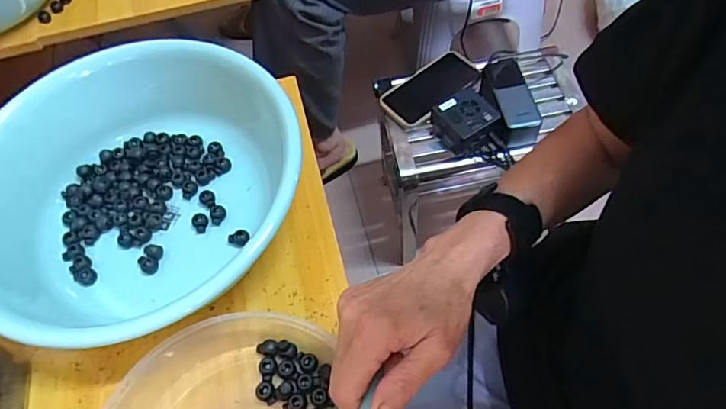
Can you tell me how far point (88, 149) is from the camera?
535 mm

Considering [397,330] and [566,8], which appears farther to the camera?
[566,8]

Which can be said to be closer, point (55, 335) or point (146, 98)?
point (55, 335)

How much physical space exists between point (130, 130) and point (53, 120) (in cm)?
7.3

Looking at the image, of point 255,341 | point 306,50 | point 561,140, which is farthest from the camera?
point 306,50

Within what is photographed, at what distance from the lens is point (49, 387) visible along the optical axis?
0.440 metres

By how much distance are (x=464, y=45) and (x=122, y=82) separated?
0.758 m

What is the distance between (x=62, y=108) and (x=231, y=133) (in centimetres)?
16.4

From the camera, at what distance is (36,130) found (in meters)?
0.496

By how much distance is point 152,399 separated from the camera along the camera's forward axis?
0.428m

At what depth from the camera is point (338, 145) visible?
1.102 m

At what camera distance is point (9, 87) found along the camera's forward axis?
0.912 m

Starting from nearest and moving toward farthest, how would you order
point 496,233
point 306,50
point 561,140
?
point 496,233, point 561,140, point 306,50

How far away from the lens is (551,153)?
391 mm

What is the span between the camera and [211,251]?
0.492m

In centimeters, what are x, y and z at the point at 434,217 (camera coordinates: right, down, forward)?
(14.9, 2.8, 106.4)

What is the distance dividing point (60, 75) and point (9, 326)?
250 mm

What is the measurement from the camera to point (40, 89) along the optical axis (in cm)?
48.6

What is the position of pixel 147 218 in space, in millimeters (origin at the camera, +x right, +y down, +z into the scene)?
(-213, 14, 502)

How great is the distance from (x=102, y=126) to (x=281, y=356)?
312 millimetres

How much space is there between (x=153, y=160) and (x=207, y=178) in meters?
0.062

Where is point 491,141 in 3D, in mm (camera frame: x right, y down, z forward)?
(191, -94, 758)

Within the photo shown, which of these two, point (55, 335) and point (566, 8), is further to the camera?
point (566, 8)
